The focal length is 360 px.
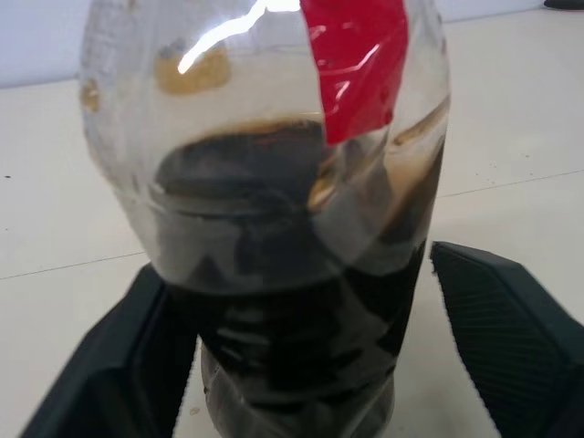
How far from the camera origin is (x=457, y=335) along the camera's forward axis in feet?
0.280

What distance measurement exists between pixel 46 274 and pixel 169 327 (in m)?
0.151

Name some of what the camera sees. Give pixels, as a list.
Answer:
- drink (301, 301)

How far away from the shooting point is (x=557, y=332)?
6.1 centimetres

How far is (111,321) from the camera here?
0.064 meters

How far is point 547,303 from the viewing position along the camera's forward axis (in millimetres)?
66

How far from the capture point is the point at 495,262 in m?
0.077

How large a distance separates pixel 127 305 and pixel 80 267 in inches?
5.48

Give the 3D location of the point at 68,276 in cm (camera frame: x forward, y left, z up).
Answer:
(17.9, 11.2, -2.8)

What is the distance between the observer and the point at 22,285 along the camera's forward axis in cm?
17.9

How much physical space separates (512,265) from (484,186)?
0.139 meters

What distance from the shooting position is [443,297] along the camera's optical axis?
0.092 m

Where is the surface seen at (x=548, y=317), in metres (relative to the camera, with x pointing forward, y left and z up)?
(0.064, -0.045, -0.017)

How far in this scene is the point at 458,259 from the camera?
0.087 meters
